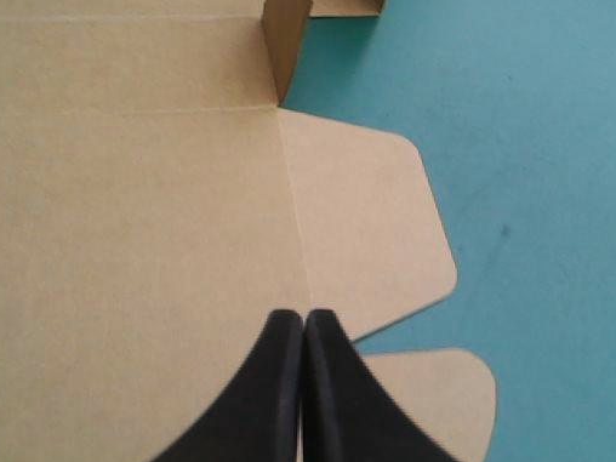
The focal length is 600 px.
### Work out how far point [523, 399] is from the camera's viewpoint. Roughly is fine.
36 cm

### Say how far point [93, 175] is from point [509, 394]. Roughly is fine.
29 cm

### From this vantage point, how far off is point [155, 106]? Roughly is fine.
42 cm

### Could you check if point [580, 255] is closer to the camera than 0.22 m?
no

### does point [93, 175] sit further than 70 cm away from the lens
no

